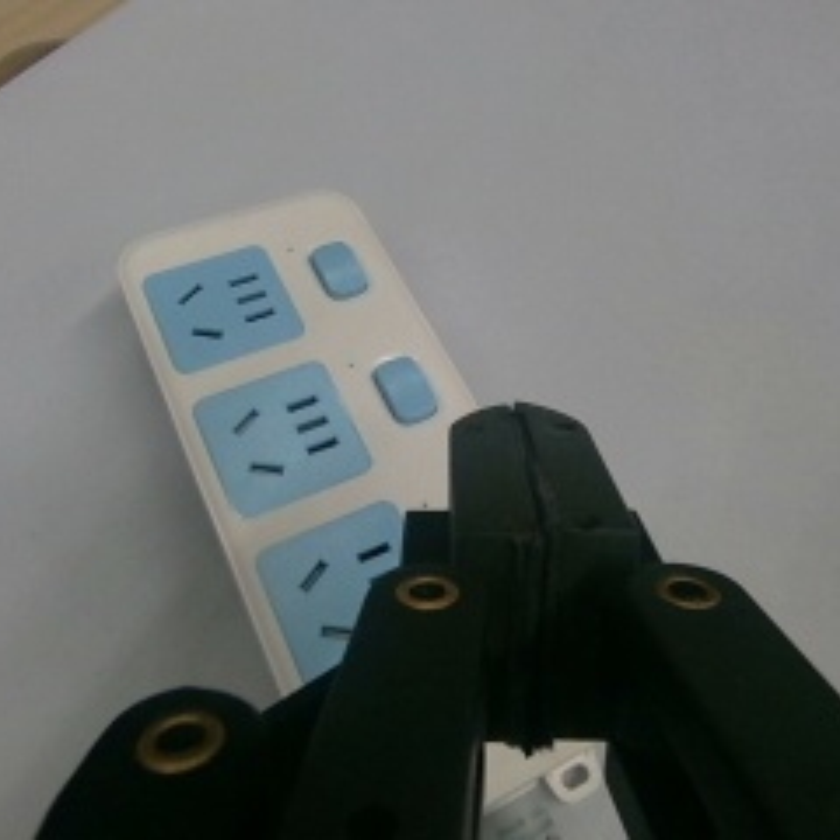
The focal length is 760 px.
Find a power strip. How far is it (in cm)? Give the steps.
Pixel: (313, 390)
Endpoints: (197, 473), (454, 372)
Size in pixels = √((454 − 197)² + (473 − 372)²) = 276 px
Physical size ≈ 6.8 cm
Depth = focal length × physical size / size in pixels = 760 × 6.8 / 276 = 18.7 cm
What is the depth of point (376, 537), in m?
0.172
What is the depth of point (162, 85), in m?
0.275
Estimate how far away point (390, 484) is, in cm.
17.9
